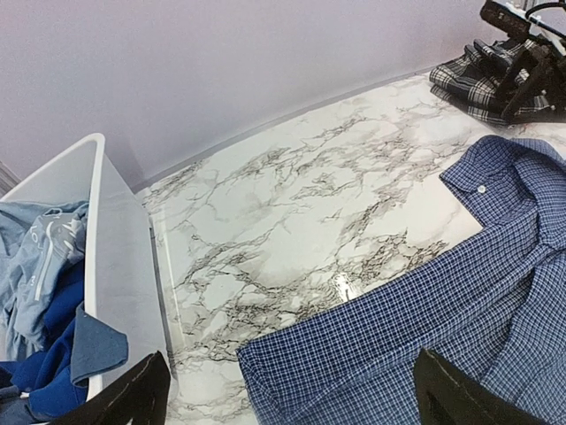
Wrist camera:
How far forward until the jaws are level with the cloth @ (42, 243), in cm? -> 16.5
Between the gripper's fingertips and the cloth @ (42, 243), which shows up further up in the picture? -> the cloth @ (42, 243)
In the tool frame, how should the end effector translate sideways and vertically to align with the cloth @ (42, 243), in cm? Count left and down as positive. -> [28.7, 4.9]
